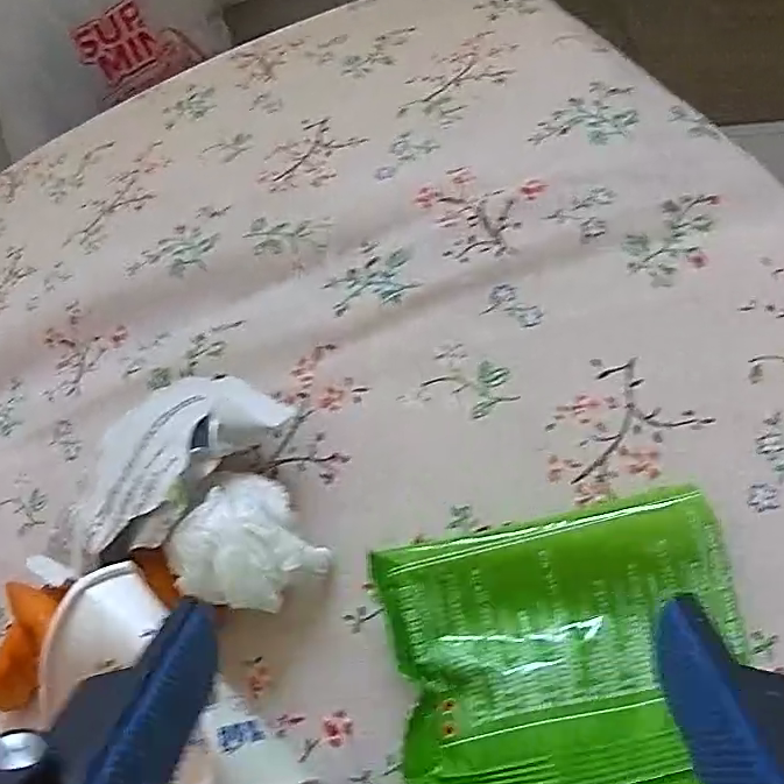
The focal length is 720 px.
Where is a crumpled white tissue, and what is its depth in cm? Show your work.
Pixel: (244, 551)
Edge pixels: (203, 502), (282, 606)
Apparent size = sqrt((282 - 203)^2 + (606 - 502)^2) = 131 px
Actual size: about 4.0 cm
Distance = focal length * actual size / apparent size = 720 * 4.0 / 131 = 22.0 cm
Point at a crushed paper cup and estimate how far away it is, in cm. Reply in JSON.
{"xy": [115, 633], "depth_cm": 17.4}
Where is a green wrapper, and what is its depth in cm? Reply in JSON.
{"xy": [558, 737], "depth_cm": 17.8}
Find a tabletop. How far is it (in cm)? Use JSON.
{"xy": [465, 213], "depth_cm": 28.8}
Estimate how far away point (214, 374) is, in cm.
28.3
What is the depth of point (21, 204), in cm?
40.1
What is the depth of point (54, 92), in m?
0.67
